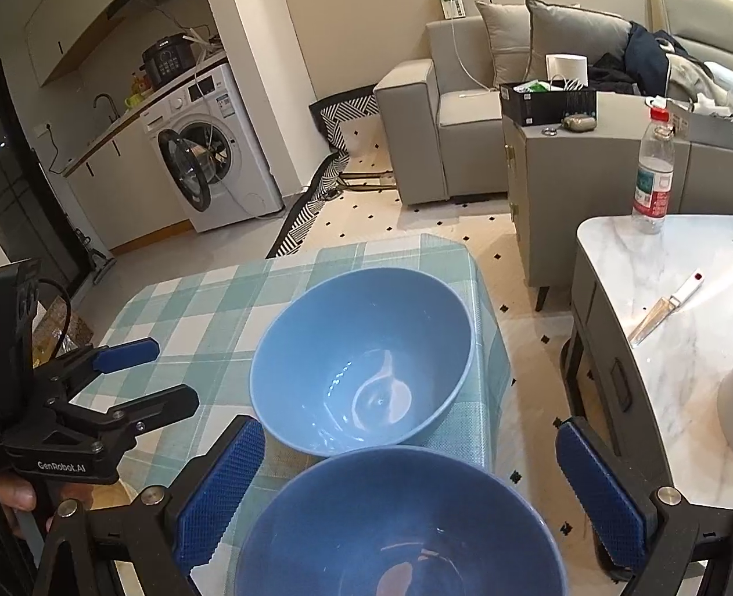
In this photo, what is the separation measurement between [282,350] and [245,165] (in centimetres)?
156.6

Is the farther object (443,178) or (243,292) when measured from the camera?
(443,178)

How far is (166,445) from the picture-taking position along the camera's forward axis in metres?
0.34

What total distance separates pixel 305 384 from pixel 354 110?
191.2 centimetres

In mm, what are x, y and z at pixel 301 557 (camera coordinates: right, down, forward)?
(-46, 158, 174)

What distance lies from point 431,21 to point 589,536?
2085 mm

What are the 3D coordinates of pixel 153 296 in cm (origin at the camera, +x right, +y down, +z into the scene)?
(-41.8, -0.9, 60.6)

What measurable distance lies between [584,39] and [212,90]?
155.0 centimetres

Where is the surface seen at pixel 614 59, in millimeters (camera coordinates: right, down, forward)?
(893, -947, 872)

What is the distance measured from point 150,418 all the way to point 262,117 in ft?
5.29

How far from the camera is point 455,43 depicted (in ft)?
4.40

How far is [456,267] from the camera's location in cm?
40.5

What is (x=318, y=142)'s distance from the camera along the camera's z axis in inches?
73.00

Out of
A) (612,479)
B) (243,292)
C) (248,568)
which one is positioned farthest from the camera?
(243,292)

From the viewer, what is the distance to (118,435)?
130mm

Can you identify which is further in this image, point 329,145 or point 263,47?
point 329,145

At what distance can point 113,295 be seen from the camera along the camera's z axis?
6.181ft

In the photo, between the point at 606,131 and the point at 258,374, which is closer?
the point at 258,374

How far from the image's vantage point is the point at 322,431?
0.27 m

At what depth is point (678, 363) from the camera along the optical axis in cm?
30.1

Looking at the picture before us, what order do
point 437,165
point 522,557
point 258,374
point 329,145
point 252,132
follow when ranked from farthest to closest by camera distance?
point 329,145 → point 252,132 → point 437,165 → point 258,374 → point 522,557

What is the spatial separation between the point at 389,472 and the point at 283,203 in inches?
69.21

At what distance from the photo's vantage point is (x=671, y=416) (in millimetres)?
265
